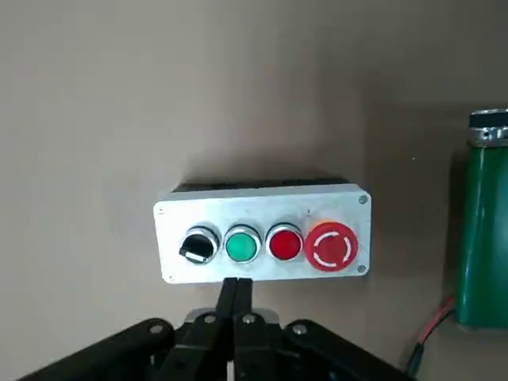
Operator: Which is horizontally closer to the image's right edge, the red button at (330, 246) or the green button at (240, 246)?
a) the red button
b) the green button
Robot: a
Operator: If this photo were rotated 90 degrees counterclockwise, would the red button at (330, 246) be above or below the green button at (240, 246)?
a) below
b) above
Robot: b
